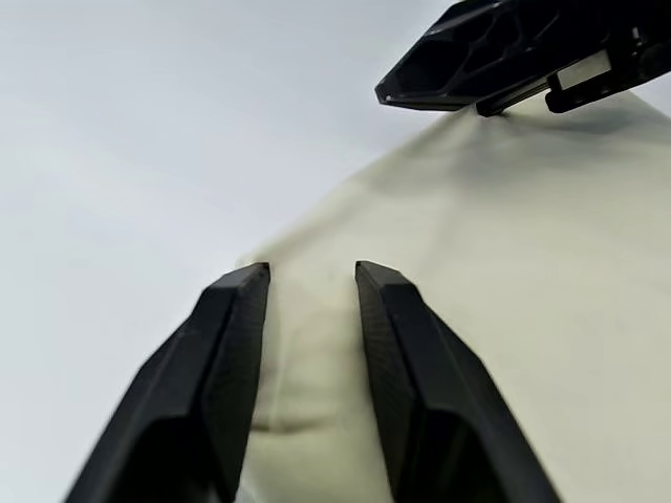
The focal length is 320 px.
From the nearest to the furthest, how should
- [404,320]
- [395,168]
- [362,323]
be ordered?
[404,320], [362,323], [395,168]

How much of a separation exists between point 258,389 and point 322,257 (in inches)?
1.92

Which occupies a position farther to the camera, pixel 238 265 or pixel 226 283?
pixel 238 265

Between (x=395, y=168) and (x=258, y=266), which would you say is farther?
(x=395, y=168)

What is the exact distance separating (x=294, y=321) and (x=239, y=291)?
2.9 cm

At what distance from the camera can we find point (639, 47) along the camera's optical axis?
0.105m

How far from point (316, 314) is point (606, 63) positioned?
138 mm

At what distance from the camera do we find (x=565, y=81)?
131 mm

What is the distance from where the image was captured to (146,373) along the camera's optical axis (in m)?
0.063

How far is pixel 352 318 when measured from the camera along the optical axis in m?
0.097

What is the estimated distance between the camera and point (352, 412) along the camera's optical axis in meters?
0.079

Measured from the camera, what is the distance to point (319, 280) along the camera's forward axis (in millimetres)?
107

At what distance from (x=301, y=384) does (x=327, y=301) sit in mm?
27

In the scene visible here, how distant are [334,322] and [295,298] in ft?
0.052

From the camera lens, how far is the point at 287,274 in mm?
108

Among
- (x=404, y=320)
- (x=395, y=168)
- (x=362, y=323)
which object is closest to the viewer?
(x=404, y=320)

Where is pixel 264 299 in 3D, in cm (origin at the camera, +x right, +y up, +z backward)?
(-2.2, -1.0, -9.7)

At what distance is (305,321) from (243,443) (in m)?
0.039

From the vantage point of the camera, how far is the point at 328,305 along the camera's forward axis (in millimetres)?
100

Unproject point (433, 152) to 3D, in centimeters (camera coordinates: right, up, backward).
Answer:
(5.0, 5.7, -16.1)

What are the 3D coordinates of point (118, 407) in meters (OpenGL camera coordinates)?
(-0.041, -0.027, -0.061)

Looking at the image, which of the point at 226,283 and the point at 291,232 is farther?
the point at 291,232

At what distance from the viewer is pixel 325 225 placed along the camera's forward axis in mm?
124
